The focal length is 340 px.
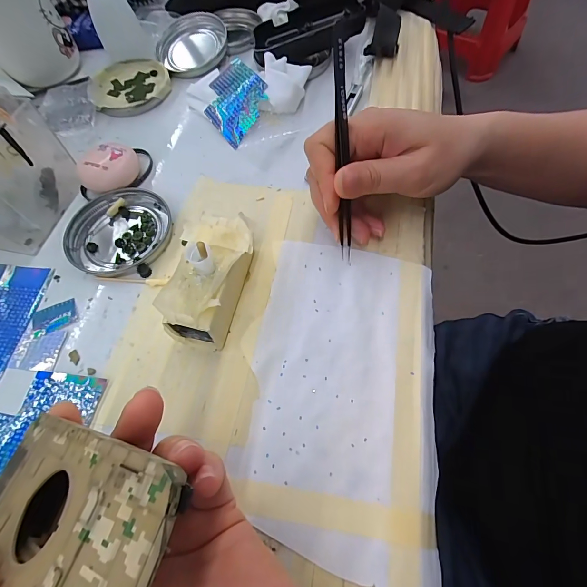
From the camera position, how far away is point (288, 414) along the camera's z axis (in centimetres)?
19.7

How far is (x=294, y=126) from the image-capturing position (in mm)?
310

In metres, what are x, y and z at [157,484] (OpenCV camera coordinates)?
(-0.037, 0.051, 0.091)

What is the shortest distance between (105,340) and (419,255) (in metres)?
0.223

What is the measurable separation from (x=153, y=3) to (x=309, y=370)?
487 mm

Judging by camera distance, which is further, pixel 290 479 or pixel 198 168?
pixel 198 168

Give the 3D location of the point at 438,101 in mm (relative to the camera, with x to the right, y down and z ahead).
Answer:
(139, -184, 324)

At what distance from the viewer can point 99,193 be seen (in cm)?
28.0

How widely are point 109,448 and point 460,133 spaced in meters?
0.254

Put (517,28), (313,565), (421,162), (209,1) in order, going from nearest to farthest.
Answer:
1. (313,565)
2. (421,162)
3. (209,1)
4. (517,28)

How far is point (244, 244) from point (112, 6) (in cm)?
32.2

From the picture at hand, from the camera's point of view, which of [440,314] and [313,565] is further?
[440,314]

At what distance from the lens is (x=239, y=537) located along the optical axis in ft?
0.473

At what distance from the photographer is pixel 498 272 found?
1.042m

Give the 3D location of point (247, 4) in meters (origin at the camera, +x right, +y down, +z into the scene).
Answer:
(-0.053, -0.329, 0.385)

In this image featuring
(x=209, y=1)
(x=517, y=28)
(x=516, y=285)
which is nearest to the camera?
(x=209, y=1)

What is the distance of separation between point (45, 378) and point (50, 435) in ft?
0.351

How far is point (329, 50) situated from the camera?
34.4cm

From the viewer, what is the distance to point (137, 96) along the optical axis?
1.134ft

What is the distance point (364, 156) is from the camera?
21.4cm

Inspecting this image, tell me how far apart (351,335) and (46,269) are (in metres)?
0.231

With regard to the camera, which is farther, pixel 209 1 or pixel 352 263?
pixel 209 1

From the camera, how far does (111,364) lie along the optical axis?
218 millimetres
